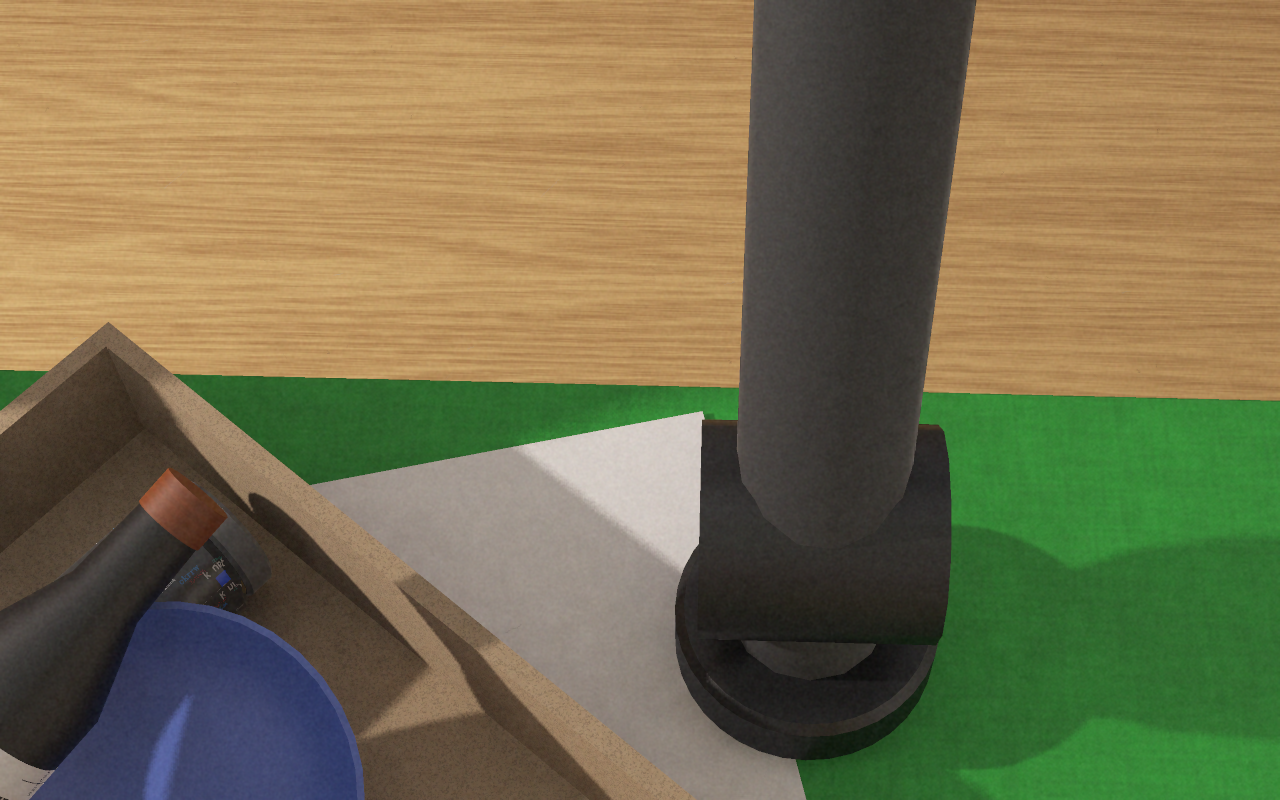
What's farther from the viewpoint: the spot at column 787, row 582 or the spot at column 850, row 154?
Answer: spot at column 787, row 582
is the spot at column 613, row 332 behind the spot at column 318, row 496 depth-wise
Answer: Yes
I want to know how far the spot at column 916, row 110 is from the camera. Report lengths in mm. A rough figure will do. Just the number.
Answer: 573
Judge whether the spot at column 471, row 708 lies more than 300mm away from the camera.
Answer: Yes
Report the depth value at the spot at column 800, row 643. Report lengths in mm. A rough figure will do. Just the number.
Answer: 770
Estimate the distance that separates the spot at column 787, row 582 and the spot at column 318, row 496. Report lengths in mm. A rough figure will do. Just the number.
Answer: 215
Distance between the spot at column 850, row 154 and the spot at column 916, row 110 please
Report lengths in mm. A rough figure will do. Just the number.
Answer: 24
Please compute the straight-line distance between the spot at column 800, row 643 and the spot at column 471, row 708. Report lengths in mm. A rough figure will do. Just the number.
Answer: 157
